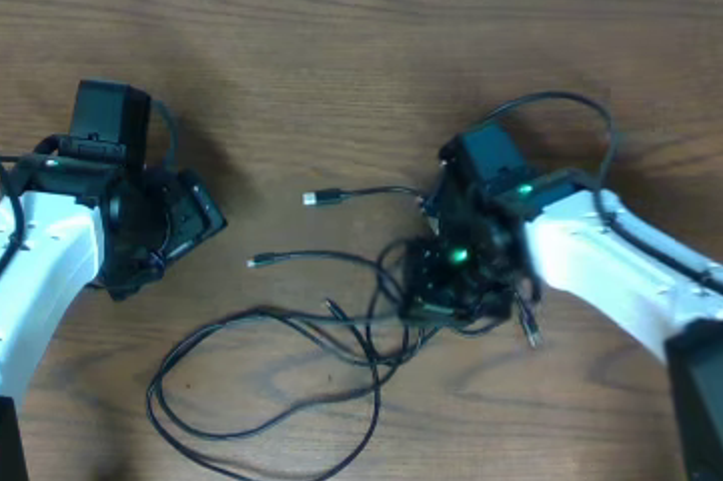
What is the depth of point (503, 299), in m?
0.834
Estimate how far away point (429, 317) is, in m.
0.822
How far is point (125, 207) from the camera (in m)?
0.636
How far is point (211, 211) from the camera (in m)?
0.797
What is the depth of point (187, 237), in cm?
77.8
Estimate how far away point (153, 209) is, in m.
0.750
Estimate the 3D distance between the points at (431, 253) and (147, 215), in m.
0.257
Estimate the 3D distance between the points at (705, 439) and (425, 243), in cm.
37.2
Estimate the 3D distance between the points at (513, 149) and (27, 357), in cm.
41.6
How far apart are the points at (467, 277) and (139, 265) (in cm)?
28.1
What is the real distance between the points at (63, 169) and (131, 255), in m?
0.144
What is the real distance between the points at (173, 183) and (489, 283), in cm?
28.2
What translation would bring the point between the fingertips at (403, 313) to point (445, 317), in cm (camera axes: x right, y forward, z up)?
2.7, -8.3, 0.3
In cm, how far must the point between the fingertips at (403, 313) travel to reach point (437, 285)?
10.3
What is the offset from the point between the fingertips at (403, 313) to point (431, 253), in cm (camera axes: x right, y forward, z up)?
1.5, -8.4, 6.1
